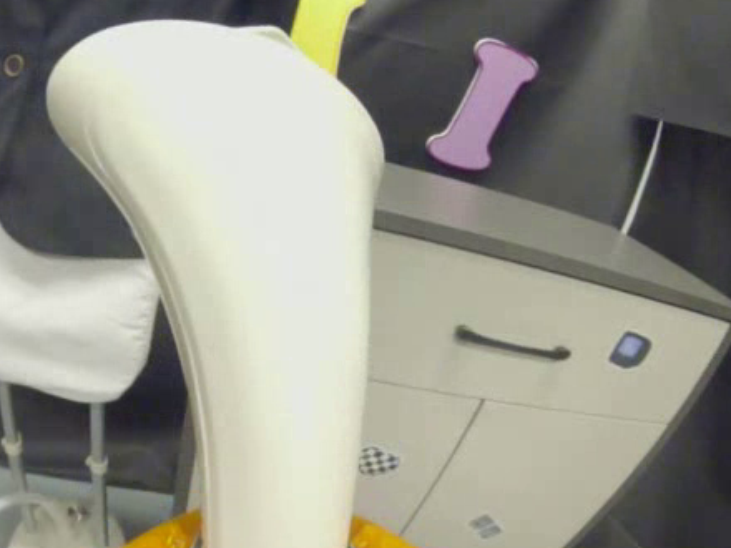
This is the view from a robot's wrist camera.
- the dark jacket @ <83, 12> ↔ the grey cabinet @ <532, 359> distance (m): 0.546
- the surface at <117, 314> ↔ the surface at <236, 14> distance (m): 0.345
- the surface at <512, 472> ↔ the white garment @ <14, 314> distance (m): 0.545
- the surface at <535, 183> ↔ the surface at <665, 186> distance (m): 0.274
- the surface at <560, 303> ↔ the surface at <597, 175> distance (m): 0.681
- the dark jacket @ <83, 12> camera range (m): 0.380
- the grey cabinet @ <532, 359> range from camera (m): 0.466
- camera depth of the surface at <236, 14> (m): 0.426
